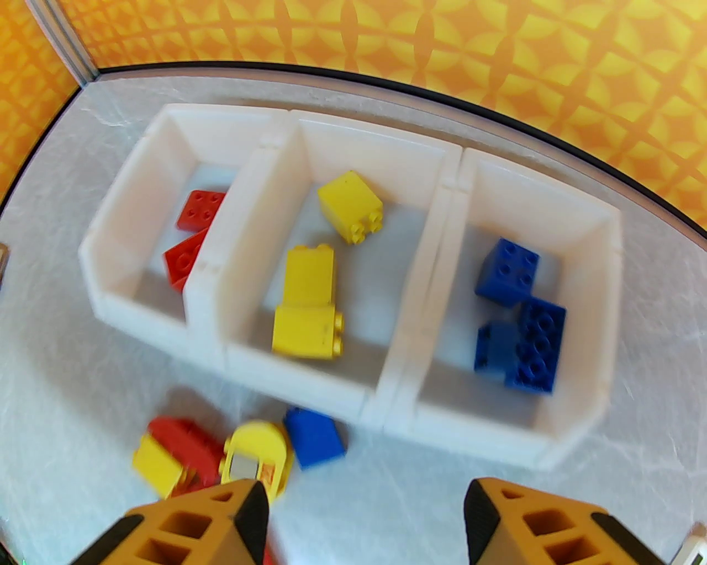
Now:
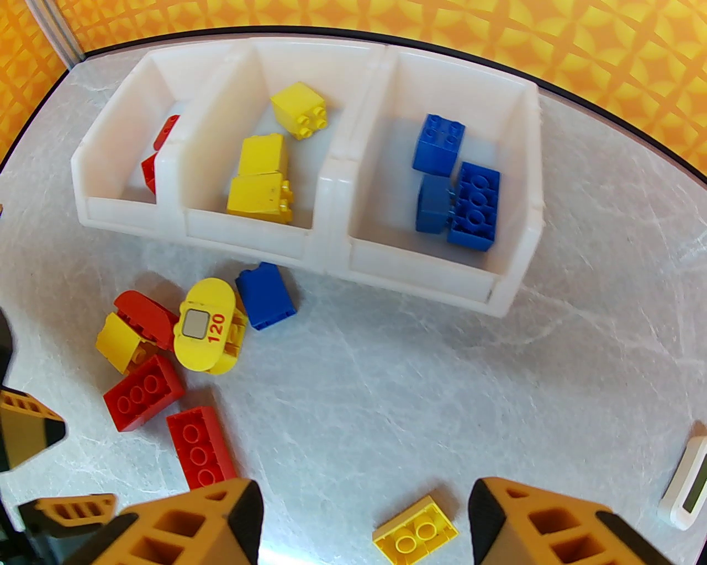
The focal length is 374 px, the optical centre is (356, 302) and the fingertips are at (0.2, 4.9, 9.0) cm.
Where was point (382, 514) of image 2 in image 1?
out of view
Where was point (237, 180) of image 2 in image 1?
[282, 310]
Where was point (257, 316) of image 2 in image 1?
[308, 461]
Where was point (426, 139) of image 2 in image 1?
[499, 277]
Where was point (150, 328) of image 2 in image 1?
[192, 461]
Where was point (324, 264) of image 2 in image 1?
[383, 422]
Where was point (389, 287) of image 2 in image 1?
[446, 448]
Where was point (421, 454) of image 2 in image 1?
out of view
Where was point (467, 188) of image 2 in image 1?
[532, 329]
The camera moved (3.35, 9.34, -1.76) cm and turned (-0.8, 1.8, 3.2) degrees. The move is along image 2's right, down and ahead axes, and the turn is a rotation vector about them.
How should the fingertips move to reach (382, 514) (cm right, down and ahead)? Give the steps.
Match in image 1: out of view, so can't triangulate
Estimated depth ≈ 22.2 cm
Right of the camera ≈ 1.7 cm
Down from the camera ≈ 14.4 cm
Offset = (right, down, depth) - fingertips = (1.7, 14.4, 22.2) - (0.2, 4.9, 9.0) = (1.5, 9.5, 13.2) cm
Between the fingers? no
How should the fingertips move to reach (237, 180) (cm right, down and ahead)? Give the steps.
Match in image 1: (282, 310)
Lens distortion: too large to triangulate
Estimated depth ≈ 25.1 cm
Right of the camera ≈ -8.7 cm
Down from the camera ≈ -9.0 cm
Offset = (right, down, depth) - fingertips = (-8.7, -9.0, 25.1) - (0.2, 4.9, 9.0) = (-8.9, -13.9, 16.1) cm
Between the fingers? no
